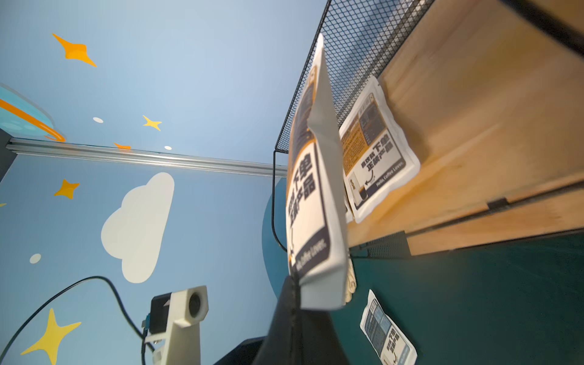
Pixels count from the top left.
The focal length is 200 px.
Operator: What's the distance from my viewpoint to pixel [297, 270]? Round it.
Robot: Estimated at 8 cm.
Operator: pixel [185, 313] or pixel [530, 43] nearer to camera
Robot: Pixel [530, 43], it seems.
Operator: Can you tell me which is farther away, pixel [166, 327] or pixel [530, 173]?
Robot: Probably pixel [166, 327].
